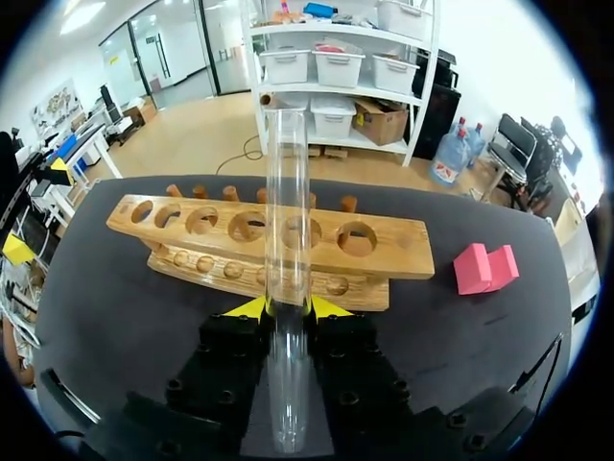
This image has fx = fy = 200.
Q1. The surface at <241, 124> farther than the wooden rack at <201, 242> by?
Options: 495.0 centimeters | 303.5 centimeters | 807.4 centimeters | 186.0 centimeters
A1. 186.0 centimeters

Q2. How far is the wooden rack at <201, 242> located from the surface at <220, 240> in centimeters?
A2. 1.1 centimeters

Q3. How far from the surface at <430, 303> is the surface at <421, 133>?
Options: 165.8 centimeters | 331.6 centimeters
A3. 165.8 centimeters

